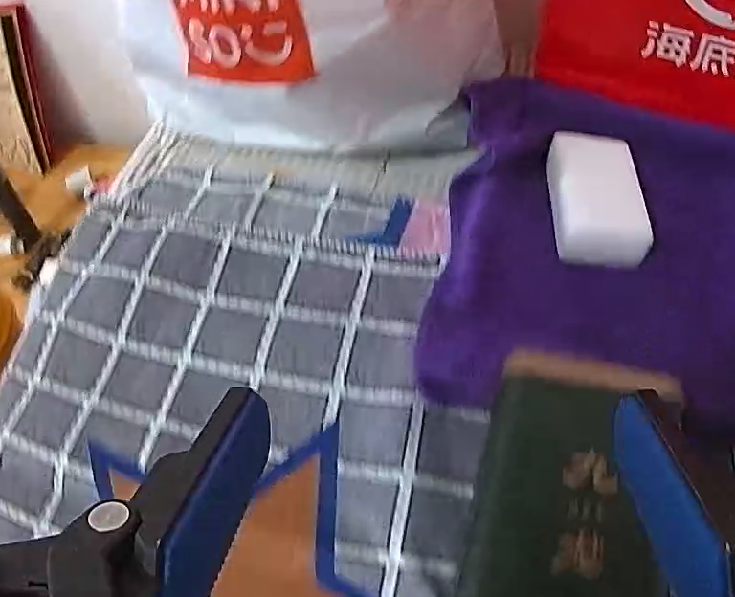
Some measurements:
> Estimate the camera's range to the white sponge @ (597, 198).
30.9 centimeters.
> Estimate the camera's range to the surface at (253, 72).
30.2 centimeters.
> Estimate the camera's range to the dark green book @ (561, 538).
19.0 centimeters.
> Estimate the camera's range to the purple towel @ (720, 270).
31.4 centimeters.
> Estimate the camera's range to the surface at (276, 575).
24.4 centimeters.
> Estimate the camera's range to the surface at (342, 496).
26.3 centimeters.
